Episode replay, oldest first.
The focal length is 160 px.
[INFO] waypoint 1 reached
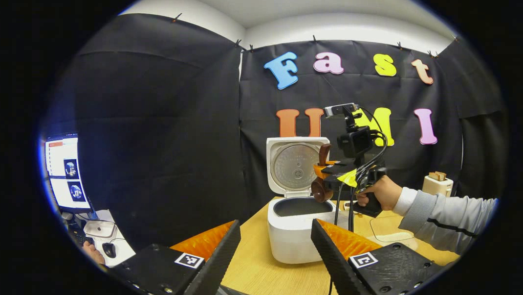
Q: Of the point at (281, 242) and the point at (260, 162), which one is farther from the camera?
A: The point at (260, 162).
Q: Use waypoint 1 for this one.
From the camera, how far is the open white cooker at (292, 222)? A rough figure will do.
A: 31 cm.
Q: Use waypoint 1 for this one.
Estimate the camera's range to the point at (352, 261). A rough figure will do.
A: 5 cm.
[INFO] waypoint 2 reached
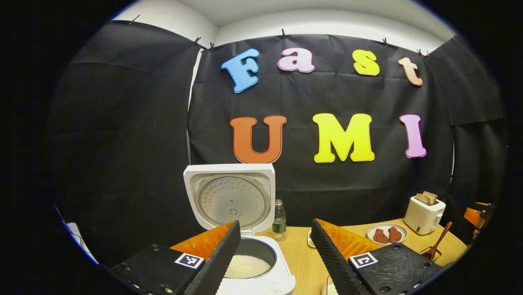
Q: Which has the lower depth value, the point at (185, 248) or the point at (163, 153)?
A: The point at (185, 248).
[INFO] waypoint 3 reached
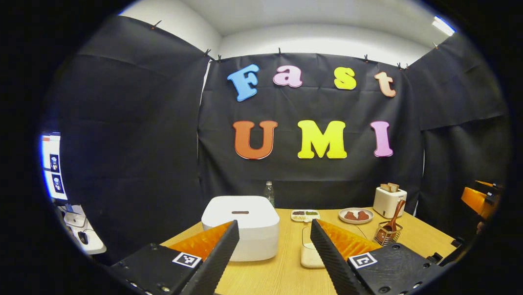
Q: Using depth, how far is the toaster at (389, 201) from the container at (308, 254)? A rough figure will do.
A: 53 cm.
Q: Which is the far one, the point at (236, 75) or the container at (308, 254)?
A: The point at (236, 75).
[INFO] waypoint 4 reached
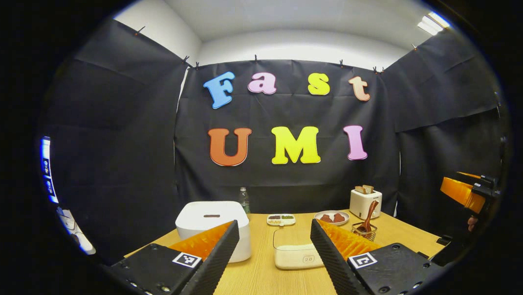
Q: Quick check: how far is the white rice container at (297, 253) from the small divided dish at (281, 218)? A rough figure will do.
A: 43 cm.
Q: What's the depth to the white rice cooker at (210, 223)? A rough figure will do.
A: 37 cm.
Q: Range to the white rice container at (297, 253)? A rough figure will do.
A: 36 cm.
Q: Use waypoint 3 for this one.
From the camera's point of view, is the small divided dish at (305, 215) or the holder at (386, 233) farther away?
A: The small divided dish.
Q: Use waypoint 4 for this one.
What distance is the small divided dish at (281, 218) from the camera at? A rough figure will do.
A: 78 cm.
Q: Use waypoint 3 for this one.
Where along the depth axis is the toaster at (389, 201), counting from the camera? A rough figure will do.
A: 53 cm.
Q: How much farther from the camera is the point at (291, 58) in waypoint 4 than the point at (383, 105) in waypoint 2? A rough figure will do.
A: 52 cm.
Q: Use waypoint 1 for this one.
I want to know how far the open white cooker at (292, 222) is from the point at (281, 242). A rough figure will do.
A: 7 cm.
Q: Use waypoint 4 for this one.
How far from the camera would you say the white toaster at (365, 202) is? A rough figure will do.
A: 60 cm.
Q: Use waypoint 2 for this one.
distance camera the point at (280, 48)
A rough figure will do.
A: 83 cm.
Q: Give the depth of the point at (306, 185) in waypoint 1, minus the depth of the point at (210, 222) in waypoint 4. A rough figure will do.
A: 19 cm.
